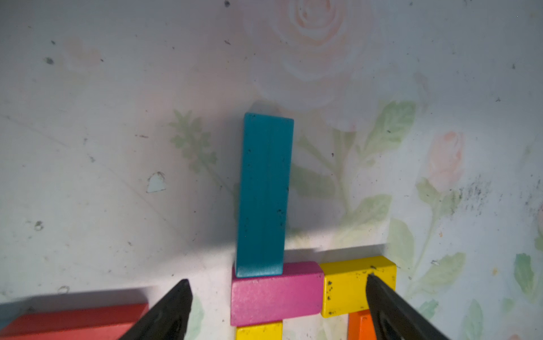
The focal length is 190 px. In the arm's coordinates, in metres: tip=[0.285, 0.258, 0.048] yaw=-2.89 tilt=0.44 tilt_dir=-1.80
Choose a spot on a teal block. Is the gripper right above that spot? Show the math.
Teal block: at (264, 191)
Going straight down, the gripper lands at: (266, 260)
Offset right in the image ≈ -0.001 m
Offset up in the image ≈ 0.041 m
Image right, in the arm's axes = (cos(yaw), sin(yaw)) = (cos(-2.89), sin(-2.89)) = (-0.969, -0.249)
Image up, in the arm's axes = (-sin(yaw), cos(yaw)) = (0.249, -0.969)
Move = offset right × image right + offset up × image up = -0.001 × (-0.969, -0.249) + 0.041 × (0.249, -0.969) = (0.011, -0.039) m
Goal = tip + move = (0.285, 0.258) + (0.011, -0.039) = (0.296, 0.219) m
Length of the move = √(0.011² + (-0.039)²) = 0.041 m
Lined up (within 0.02 m)? 0.041 ≥ 0.02, so no
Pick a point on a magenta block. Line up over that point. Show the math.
Magenta block: at (276, 294)
Going straight down, the gripper lands at: (266, 260)
Offset right in the image ≈ 0.007 m
Offset up in the image ≈ -0.021 m
Image right, in the arm's axes = (cos(yaw), sin(yaw)) = (cos(-2.89), sin(-2.89)) = (-0.969, -0.249)
Image up, in the arm's axes = (-sin(yaw), cos(yaw)) = (0.249, -0.969)
Move = offset right × image right + offset up × image up = 0.007 × (-0.969, -0.249) + (-0.021) × (0.249, -0.969) = (-0.012, 0.019) m
Goal = tip + move = (0.285, 0.258) + (-0.012, 0.019) = (0.273, 0.277) m
Length of the move = √((-0.012)² + 0.019²) = 0.022 m
Lined up to begin with (within 0.02 m)? 0.022 ≥ 0.02, so no
